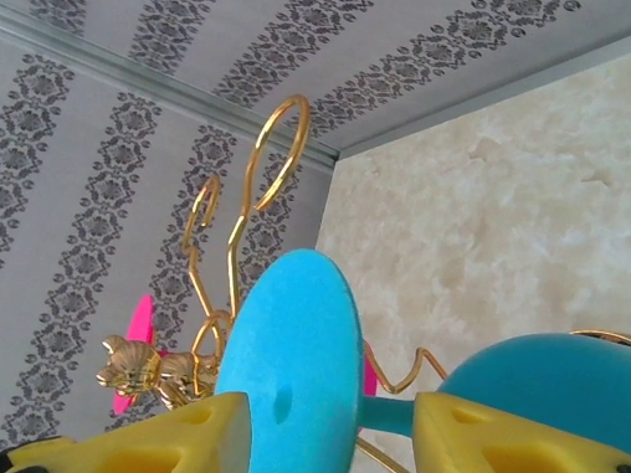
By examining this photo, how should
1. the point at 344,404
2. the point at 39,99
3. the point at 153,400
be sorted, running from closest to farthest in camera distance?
the point at 344,404, the point at 39,99, the point at 153,400

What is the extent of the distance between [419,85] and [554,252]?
30.2 cm

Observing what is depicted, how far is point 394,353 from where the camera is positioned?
574 mm

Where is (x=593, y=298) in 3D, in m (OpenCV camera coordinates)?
(0.219, 0.049, 0.377)

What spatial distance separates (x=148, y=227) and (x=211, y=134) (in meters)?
0.192

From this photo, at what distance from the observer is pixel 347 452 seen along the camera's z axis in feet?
0.297

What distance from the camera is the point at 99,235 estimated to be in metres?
0.763

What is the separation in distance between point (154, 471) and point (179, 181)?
785mm

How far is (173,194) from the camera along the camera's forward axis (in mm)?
816

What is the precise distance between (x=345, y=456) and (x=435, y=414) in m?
0.021

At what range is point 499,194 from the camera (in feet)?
1.638

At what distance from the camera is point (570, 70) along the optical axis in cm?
47.1

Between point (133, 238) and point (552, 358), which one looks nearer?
point (552, 358)

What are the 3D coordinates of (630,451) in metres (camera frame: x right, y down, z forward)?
(0.089, 0.061, 0.134)

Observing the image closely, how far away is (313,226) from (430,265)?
0.395m

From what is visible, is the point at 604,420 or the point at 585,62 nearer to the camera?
the point at 604,420

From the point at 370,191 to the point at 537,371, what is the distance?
598 mm

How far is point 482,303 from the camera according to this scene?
18.80 inches

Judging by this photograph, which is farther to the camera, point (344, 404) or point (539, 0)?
point (539, 0)

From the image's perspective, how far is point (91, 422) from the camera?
746 millimetres

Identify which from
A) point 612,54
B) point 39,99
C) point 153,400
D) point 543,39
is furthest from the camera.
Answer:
point 153,400

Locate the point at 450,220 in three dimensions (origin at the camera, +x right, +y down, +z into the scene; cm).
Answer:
(15.4, -1.9, 55.5)

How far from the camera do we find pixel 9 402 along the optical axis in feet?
2.295
